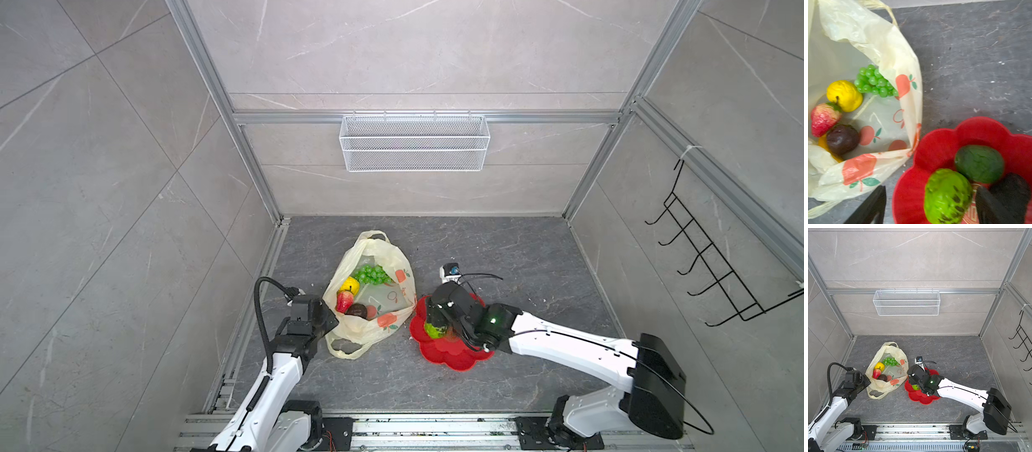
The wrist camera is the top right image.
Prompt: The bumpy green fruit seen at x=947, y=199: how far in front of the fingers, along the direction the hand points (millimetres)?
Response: 43

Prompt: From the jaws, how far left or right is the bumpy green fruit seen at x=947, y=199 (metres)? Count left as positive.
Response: -0.02

